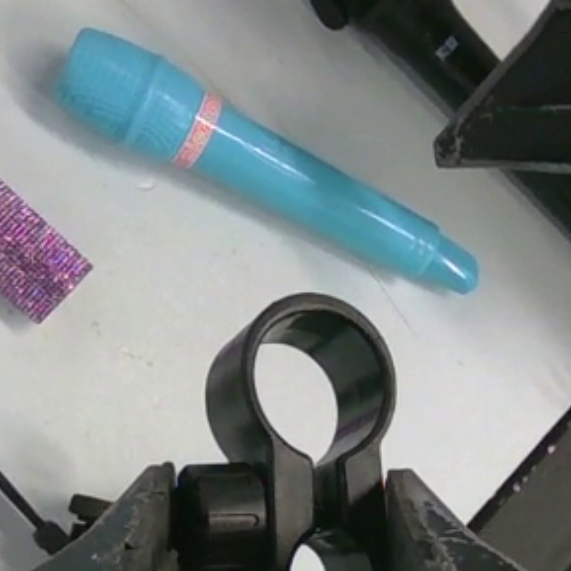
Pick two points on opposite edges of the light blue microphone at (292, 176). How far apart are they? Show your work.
Actual size ≈ 22.9 cm
Edges: (67, 64), (477, 268)
Apparent size = √((477 - 67)² + (268 - 64)²) = 458 px
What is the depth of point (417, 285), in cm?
46.9
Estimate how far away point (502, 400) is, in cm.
48.3
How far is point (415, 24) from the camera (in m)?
0.442
